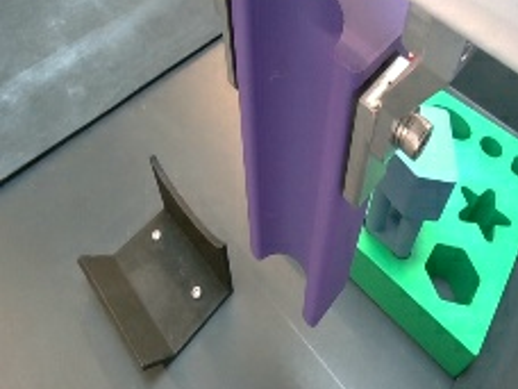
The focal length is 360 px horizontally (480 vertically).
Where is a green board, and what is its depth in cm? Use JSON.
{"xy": [428, 283], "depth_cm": 34.0}
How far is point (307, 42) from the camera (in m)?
0.140
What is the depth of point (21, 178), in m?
0.453
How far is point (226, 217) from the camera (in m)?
0.433
